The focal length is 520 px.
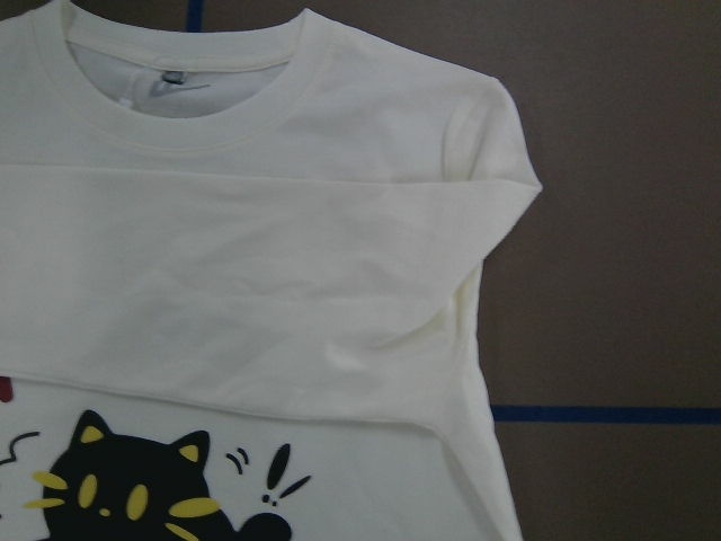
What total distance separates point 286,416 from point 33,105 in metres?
0.263

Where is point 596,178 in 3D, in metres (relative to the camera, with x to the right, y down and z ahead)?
(0.155, -0.060, 0.344)

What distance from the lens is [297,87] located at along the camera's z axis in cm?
34.9

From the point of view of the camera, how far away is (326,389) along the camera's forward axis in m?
0.317

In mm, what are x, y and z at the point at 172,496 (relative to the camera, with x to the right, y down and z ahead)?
(-110, 133, 304)

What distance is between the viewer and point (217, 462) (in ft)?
1.012

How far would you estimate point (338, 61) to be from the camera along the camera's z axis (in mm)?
353

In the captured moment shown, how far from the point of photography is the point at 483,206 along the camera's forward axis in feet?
1.106

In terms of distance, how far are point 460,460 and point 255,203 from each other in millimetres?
205

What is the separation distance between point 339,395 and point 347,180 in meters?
0.136

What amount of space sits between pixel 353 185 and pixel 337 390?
0.429 feet

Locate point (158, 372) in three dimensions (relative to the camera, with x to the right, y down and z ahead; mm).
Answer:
(-123, 63, 314)

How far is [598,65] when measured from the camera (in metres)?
0.356

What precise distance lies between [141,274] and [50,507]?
14.4 cm

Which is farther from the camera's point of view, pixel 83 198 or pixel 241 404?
pixel 83 198

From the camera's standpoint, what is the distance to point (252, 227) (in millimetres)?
335

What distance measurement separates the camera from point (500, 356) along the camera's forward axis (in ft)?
1.072

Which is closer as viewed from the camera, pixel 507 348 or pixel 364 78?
pixel 507 348

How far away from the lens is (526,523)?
0.313 m

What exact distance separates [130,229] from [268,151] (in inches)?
4.00
